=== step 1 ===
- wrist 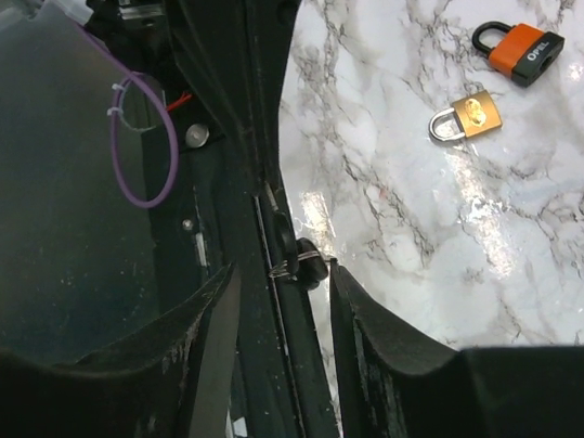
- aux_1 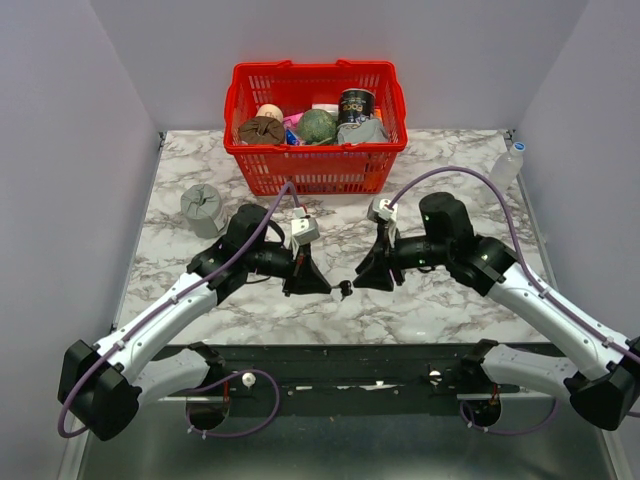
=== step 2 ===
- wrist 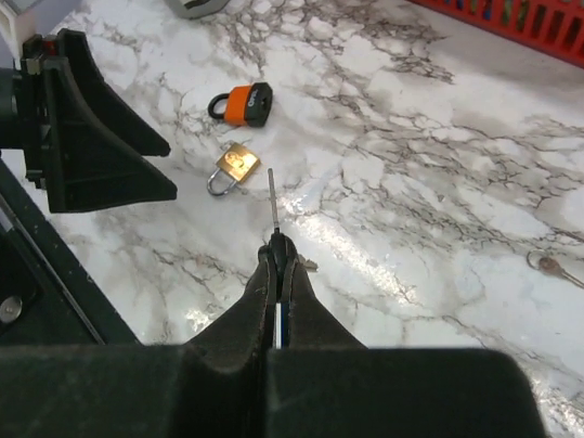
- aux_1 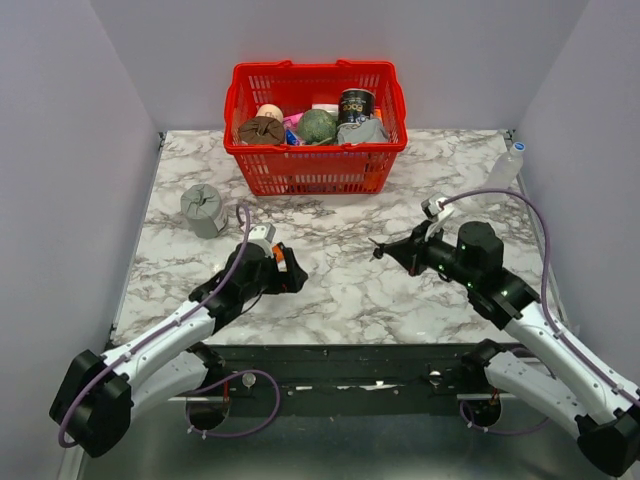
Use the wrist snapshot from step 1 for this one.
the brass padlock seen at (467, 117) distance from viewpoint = 14.4 inches
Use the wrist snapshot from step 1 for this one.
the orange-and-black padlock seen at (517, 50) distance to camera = 13.9 inches
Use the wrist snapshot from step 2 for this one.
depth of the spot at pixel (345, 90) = 17.0 inches
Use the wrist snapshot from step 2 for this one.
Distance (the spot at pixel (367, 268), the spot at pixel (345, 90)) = 7.4 inches
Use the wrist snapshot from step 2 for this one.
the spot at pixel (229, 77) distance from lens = 19.2 inches
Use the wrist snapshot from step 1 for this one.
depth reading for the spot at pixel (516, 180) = 13.7 inches
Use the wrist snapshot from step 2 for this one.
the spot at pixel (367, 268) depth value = 14.1 inches
